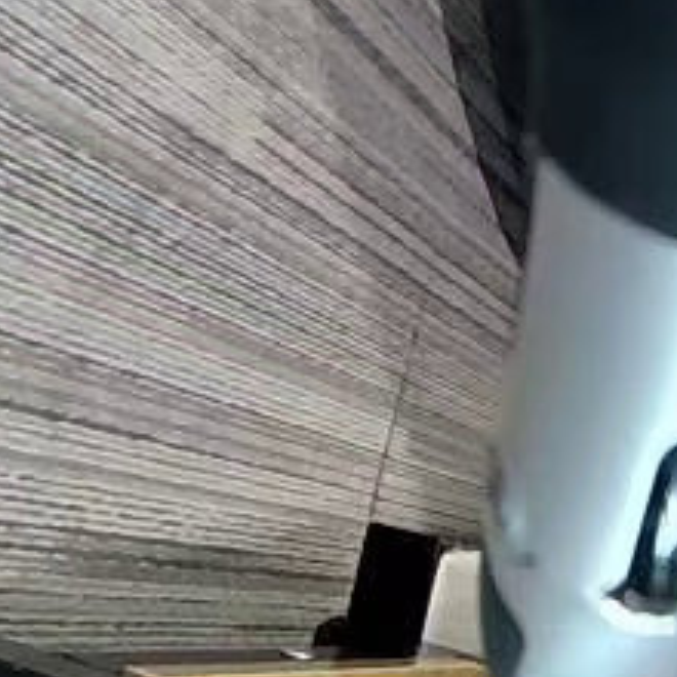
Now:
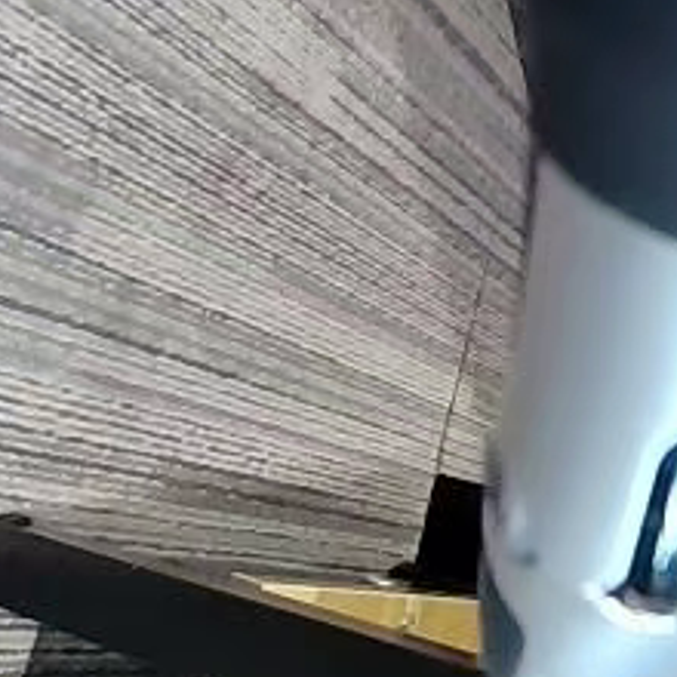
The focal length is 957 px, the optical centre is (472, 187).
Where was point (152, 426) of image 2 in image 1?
[53, 496]
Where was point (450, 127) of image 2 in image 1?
[384, 164]
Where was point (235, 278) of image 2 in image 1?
[148, 334]
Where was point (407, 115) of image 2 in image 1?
[339, 154]
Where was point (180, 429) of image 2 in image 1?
[85, 497]
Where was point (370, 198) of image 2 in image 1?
[297, 241]
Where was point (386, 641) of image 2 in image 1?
out of view
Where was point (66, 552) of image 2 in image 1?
out of view
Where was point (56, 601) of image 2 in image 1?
out of view
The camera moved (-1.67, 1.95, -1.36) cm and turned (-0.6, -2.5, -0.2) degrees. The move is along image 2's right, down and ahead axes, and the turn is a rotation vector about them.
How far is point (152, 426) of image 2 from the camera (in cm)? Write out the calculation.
In image 1: (53, 496)
Lens distortion: small
With the camera's turn undone = (53, 496) rotated by (0.6, 2.5, 0.2) degrees = (102, 478)
Disparity in y = 478 − 426 = 52 px
Pixels from centre = 478 − 187 = 291 px
Depth = (focal length × move down − pixels from centre × move ahead) ÷ disparity = (957 × 1.95 − 291 × (-1.36)) ÷ 52 = (1866.15 − (-395.76)) ÷ 52 = 2261.91 ÷ 52 = 43.5 cm
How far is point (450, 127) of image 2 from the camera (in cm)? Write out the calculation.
In image 1: (384, 164)
Lens distortion: small
With the camera's turn undone = (384, 164) rotated by (0.6, 2.5, 0.2) degrees = (426, 154)
Disparity in y = 154 − 127 = 27 px
Pixels from centre = 154 − 187 = -33 px
Depth = (focal length × move down − pixels from centre × move ahead) ÷ disparity = (957 × 1.95 − (-33) × (-1.36)) ÷ 27 = (1866.15 − 44.88) ÷ 27 = 1821.27 ÷ 27 = 67.5 cm
